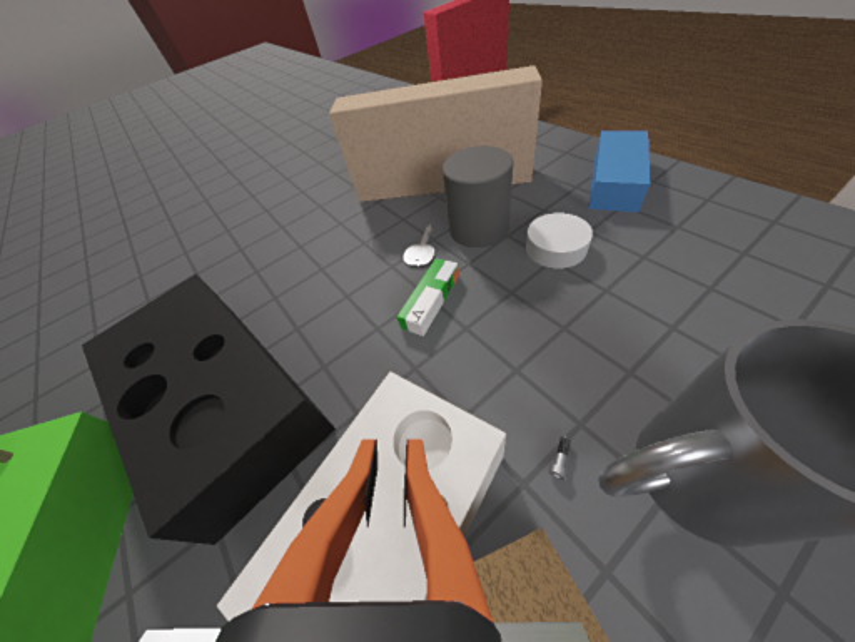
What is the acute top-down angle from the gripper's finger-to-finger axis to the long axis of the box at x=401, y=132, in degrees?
3
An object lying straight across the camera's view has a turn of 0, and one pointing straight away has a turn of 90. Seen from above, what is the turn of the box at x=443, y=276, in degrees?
63
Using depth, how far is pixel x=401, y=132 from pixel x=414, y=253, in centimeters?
12.2
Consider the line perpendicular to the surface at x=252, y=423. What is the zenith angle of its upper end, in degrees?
0
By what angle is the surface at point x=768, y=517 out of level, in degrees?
90
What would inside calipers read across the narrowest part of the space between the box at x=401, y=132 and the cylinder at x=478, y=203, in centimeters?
4.2
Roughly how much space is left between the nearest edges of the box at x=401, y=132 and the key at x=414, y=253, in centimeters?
6.0
